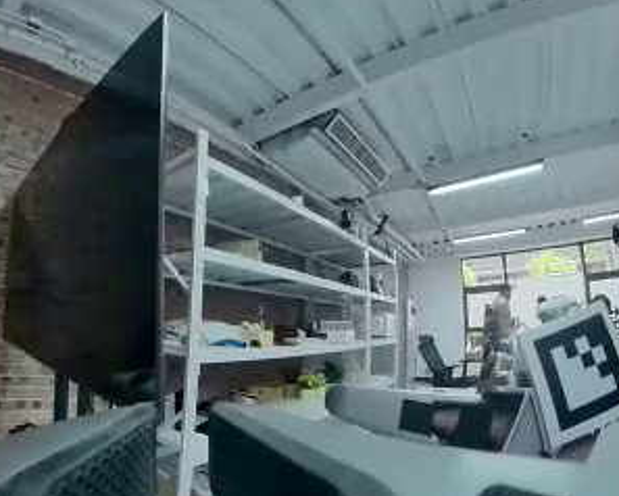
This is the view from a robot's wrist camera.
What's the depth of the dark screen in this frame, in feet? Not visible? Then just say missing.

1.6

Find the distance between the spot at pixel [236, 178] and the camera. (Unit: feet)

4.9

